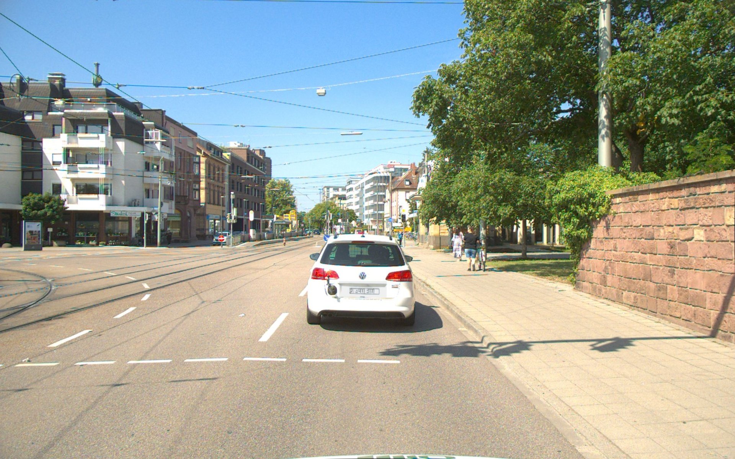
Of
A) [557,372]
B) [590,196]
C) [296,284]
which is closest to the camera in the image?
[557,372]

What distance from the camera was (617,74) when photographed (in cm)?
1441

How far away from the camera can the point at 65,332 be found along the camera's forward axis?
9477mm

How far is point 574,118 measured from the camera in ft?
64.2

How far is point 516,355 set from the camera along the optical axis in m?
7.59

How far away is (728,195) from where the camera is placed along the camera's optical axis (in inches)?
317

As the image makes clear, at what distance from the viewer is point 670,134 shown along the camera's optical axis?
50.1 feet

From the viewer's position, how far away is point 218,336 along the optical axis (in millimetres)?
8755

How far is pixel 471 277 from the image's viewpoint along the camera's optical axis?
17.9 meters

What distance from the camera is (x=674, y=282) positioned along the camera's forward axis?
31.1 ft

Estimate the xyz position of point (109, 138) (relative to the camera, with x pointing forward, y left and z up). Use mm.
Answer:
(59640, 25481, 8018)

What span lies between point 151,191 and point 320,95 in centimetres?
4198

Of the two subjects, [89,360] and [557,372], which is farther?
[89,360]

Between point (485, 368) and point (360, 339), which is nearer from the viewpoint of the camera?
point (485, 368)

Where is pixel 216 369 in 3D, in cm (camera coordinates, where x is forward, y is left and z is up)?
(666, 169, -148)

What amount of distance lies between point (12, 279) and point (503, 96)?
16.5 meters

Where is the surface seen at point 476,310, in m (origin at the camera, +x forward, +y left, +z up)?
(10.99, -1.82, -1.44)

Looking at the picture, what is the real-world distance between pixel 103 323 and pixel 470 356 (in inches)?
252

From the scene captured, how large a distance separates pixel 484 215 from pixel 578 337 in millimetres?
21927

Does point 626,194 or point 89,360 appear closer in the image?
point 89,360

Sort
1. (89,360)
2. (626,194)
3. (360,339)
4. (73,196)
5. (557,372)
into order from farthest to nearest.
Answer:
1. (73,196)
2. (626,194)
3. (360,339)
4. (89,360)
5. (557,372)

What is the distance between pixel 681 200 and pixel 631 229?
180 cm

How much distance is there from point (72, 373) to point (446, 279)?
12293mm
